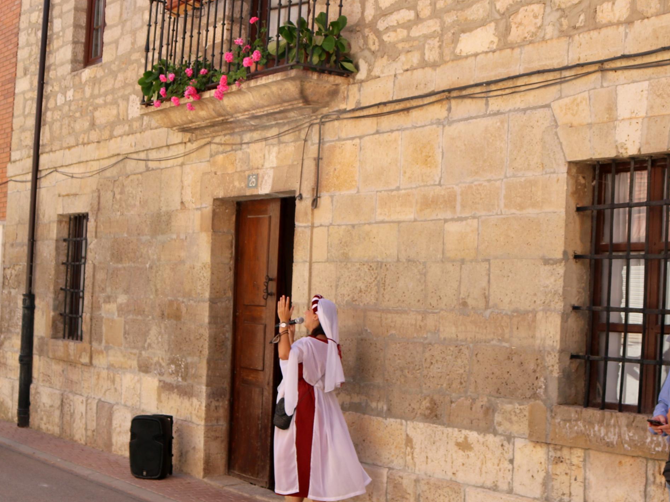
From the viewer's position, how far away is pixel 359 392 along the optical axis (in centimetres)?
795

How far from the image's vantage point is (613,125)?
20.1ft

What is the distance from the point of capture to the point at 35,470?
10191 mm

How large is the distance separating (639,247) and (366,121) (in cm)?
262

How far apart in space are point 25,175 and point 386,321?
7.73 meters

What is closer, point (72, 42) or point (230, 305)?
point (230, 305)

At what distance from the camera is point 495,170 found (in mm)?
6885

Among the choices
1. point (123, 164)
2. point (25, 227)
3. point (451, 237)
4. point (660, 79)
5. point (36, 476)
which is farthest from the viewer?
point (25, 227)

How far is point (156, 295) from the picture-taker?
430 inches

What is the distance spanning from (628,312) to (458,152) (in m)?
1.70

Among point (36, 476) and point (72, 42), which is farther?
point (72, 42)

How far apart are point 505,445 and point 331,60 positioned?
3228 mm

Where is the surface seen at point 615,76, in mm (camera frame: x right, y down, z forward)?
(1609, -1003, 6129)

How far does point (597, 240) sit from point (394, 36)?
235cm

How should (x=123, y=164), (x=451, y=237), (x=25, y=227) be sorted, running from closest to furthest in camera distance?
(x=451, y=237), (x=123, y=164), (x=25, y=227)

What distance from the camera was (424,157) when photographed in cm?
746

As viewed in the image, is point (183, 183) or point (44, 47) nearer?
point (183, 183)

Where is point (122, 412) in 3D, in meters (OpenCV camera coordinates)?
(-2.18, 1.67, 11.32)

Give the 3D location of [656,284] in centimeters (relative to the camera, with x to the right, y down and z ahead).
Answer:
(184, 19, 607)

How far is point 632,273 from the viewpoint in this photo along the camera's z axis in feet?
20.4

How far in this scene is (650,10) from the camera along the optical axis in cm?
596

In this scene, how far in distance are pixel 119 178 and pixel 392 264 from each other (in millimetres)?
4911

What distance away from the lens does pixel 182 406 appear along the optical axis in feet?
33.8
